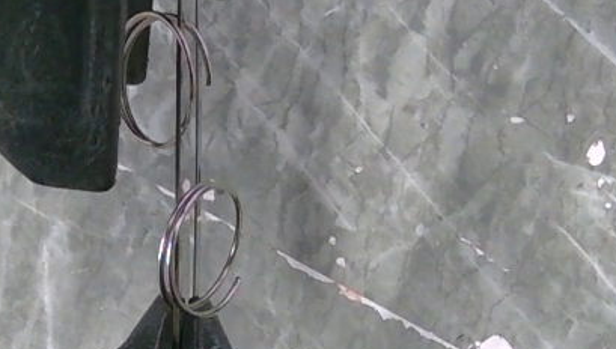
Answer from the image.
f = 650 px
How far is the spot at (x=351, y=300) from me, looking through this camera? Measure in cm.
approx. 25.1cm
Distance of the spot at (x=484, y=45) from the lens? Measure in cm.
approx. 25.5cm
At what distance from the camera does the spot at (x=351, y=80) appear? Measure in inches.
approx. 10.3in
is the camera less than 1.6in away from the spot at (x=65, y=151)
no
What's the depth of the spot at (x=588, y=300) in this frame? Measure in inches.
approx. 9.4in
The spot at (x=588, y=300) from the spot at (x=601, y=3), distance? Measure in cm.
approx. 10.5cm
